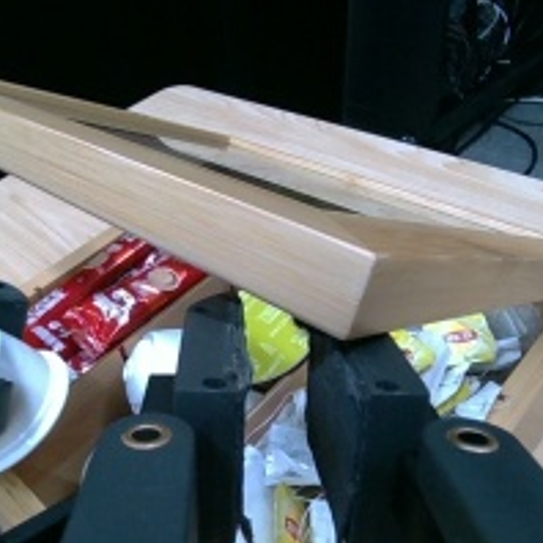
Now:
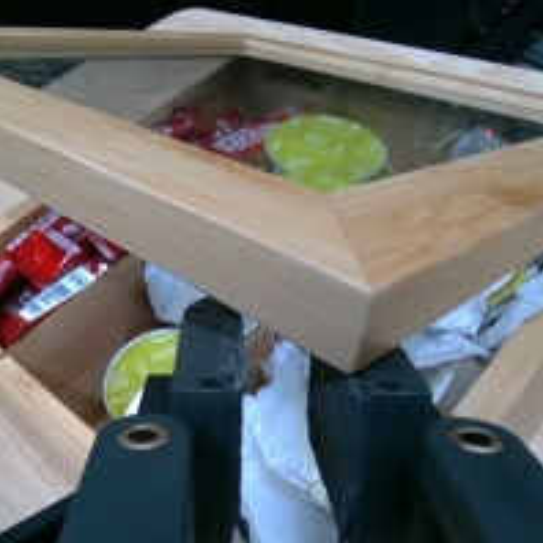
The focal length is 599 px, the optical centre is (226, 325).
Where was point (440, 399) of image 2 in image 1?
hidden
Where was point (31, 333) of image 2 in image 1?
hidden
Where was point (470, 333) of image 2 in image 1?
hidden
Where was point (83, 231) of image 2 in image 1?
[68, 329]
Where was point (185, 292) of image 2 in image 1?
hidden
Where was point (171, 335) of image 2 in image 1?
hidden
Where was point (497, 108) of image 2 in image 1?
[452, 221]
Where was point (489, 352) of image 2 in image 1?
hidden
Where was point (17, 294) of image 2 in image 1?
hidden
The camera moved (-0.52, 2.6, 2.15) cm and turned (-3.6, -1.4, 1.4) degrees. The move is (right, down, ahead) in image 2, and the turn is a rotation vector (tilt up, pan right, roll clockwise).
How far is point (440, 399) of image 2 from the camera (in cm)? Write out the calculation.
In image 1: hidden, so can't triangulate
Depth by eye ≈ 18.2 cm
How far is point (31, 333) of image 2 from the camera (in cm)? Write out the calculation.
In image 1: hidden, so can't triangulate
Depth by eye ≈ 22.1 cm
